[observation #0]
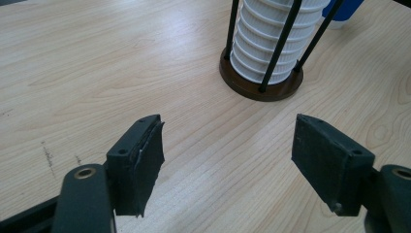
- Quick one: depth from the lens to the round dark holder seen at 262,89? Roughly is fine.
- 239 millimeters
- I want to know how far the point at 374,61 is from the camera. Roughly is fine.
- 314 millimeters
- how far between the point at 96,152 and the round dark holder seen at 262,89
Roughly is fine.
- 183 millimeters
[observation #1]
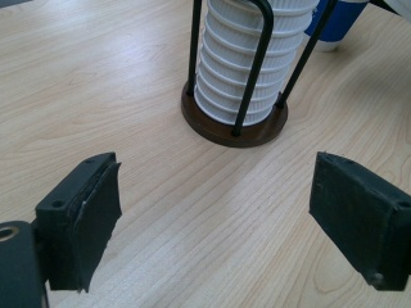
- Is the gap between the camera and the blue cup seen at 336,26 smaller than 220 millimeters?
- no
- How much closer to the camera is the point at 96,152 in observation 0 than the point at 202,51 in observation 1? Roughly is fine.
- 38 millimeters
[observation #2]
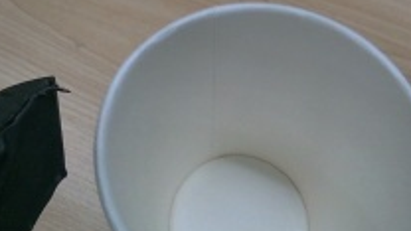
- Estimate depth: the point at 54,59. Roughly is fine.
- 216 millimeters
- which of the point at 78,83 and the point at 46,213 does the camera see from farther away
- the point at 78,83
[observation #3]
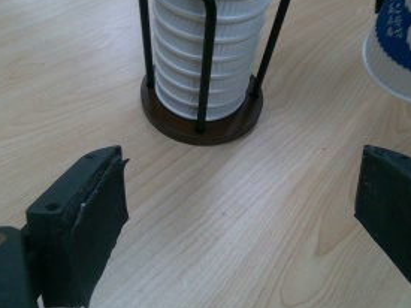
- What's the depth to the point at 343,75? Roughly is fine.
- 337 millimeters
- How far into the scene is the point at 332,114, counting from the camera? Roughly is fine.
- 301 millimeters
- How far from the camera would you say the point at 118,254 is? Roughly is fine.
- 207 millimeters
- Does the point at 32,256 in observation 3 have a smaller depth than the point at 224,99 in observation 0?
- yes
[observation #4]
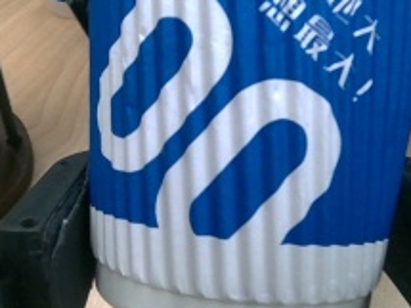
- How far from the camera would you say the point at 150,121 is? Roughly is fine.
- 61 millimeters
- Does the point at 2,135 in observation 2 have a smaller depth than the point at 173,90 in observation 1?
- yes
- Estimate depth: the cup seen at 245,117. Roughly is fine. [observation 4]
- 57 millimeters
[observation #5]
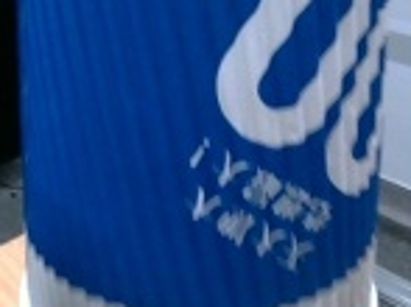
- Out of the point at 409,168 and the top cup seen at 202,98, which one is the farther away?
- the point at 409,168
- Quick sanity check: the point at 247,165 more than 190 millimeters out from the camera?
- no
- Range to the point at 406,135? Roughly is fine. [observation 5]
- 1599 millimeters
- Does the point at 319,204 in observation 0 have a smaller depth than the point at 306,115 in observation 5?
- no
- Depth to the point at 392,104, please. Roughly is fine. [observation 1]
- 335 millimeters
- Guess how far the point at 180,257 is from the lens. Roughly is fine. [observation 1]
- 193 millimeters
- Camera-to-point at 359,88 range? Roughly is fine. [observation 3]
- 328 millimeters
